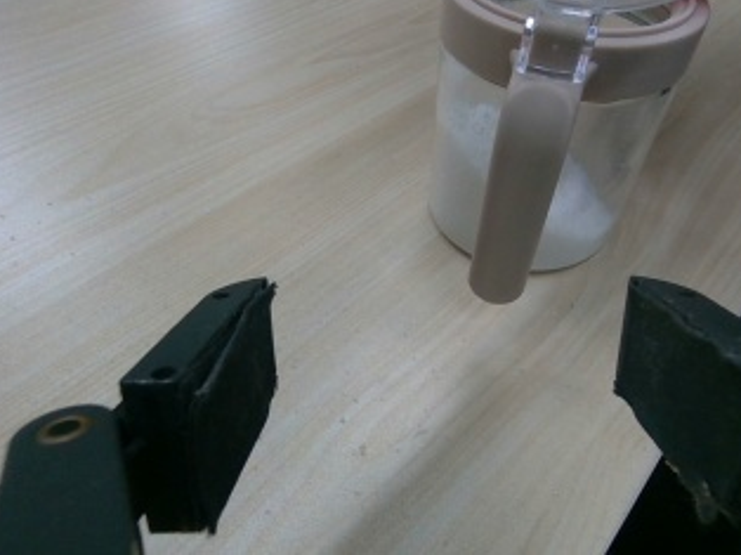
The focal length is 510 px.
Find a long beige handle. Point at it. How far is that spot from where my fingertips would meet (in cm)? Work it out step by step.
Where the fingertips would meet: at (451, 306), depth ~ 11.4 cm
Long beige handle: at (541, 100), depth ~ 12.1 cm
Forward = object depth - fingertip depth = 12.1 - 11.4 = 0.7 cm
Right of the fingertips ~ 2.2 cm
Down from the fingertips ~ -4.8 cm
Straight-line distance = sqrt(forward**2 + right**2 + down**2) = sqrt(0.7**2 + 2.2**2 + (-4.8)**2) = 5.3 cm
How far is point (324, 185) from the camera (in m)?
0.231
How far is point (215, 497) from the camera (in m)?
0.073
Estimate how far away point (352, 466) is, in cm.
14.8
